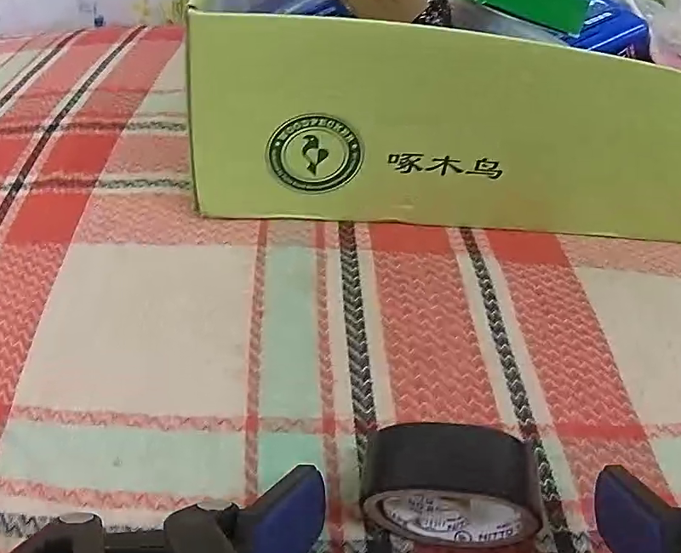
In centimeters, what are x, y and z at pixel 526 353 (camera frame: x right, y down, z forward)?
(6.3, 2.6, 20.9)

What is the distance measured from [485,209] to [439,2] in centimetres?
9.0

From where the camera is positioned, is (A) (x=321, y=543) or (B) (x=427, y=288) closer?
(A) (x=321, y=543)

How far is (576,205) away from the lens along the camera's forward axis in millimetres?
256

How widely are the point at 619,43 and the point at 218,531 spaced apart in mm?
266

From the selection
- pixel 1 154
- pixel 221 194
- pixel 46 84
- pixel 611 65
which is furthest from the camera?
pixel 46 84

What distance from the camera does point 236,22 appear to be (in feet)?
0.642

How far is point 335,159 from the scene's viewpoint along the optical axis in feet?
0.776

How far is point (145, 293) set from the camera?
220 mm

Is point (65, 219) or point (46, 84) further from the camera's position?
point (46, 84)

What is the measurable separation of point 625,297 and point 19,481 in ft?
0.750

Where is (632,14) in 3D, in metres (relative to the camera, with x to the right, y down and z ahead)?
(0.134, -0.129, 0.263)

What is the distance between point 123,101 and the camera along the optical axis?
12.78 inches

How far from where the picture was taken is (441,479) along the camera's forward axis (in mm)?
134

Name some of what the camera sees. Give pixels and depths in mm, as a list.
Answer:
- light green cardboard box (495, 131): 229 mm
- black tape roll (449, 486): 132 mm

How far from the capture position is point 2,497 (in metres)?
0.155

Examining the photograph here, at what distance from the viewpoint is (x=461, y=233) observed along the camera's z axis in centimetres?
26.0

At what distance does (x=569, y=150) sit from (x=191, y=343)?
159mm
